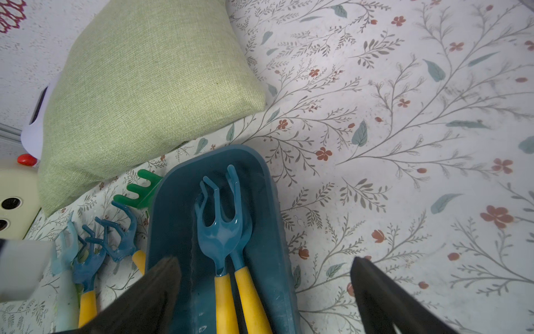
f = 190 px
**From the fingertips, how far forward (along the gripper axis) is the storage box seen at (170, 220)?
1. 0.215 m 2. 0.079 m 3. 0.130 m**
3

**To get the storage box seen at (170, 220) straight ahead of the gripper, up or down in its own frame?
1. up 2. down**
2

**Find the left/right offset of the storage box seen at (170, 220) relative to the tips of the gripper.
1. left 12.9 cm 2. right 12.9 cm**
1

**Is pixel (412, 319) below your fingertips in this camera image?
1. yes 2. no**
1

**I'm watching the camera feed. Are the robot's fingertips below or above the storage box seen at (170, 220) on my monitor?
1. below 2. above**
1

